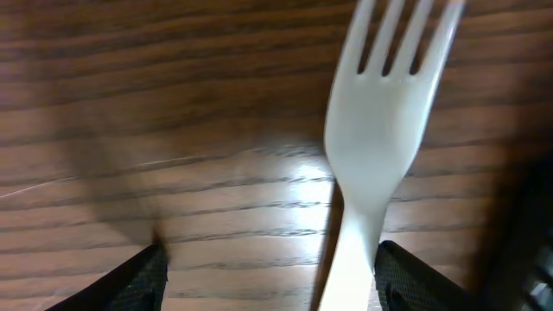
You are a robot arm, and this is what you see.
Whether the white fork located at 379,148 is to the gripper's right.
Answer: Yes.
